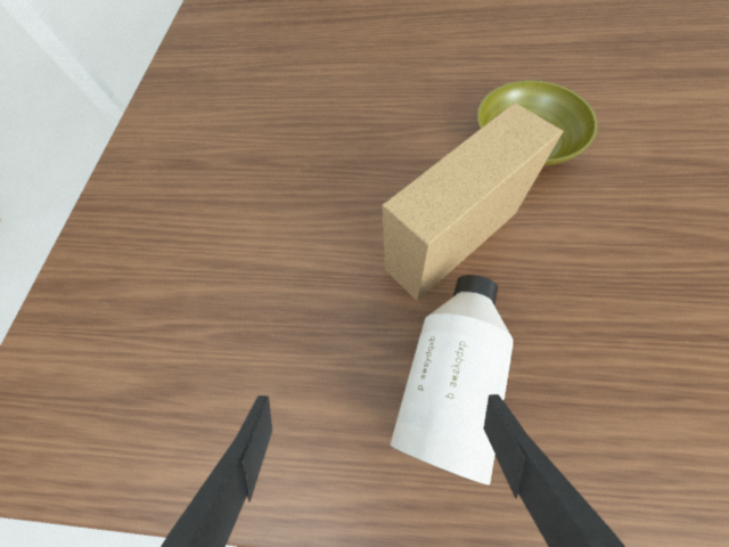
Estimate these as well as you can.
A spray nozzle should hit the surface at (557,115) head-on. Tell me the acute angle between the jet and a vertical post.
42 degrees
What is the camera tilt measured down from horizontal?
65 degrees
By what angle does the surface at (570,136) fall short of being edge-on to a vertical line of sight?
49 degrees
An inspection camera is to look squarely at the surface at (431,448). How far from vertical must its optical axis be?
17 degrees
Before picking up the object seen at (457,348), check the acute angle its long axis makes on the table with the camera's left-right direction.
71 degrees
